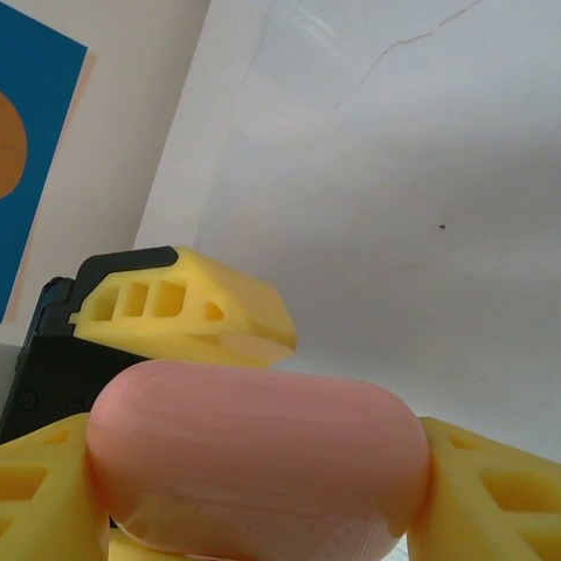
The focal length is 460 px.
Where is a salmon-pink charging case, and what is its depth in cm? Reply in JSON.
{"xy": [220, 462], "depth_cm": 6.8}
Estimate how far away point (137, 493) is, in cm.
7.1
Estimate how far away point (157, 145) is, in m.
0.727
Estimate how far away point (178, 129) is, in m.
0.634
